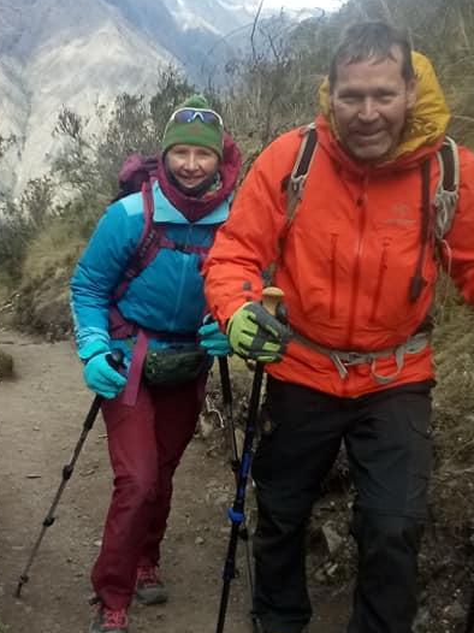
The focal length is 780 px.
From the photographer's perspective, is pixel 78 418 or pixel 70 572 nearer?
pixel 70 572

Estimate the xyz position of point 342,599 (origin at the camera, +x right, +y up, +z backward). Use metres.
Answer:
(0.51, -1.40, -3.97)

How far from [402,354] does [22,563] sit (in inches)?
103

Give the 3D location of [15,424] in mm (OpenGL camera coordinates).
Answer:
(-2030, -985, -7041)

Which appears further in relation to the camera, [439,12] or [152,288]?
[439,12]

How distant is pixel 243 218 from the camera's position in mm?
2972

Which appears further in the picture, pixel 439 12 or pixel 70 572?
pixel 439 12

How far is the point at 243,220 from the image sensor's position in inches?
117

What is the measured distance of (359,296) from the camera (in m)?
2.90

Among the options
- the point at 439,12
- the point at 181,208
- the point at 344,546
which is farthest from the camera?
the point at 439,12

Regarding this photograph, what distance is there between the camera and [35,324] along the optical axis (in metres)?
12.4

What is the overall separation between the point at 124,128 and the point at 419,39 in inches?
314

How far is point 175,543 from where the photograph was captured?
186 inches

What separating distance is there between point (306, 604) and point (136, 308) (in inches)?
59.4

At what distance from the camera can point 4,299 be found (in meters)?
14.8

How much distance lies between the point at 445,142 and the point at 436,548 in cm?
181

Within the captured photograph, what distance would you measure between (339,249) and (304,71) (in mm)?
7585

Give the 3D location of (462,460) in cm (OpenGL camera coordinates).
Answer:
(107, -68, -388)

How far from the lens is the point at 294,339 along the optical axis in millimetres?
3087

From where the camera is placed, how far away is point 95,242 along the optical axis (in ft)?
11.1

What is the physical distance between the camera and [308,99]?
9316 mm

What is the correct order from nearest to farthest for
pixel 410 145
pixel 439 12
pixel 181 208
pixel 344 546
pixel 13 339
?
pixel 410 145 → pixel 181 208 → pixel 344 546 → pixel 439 12 → pixel 13 339

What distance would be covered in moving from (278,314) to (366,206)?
0.52 m
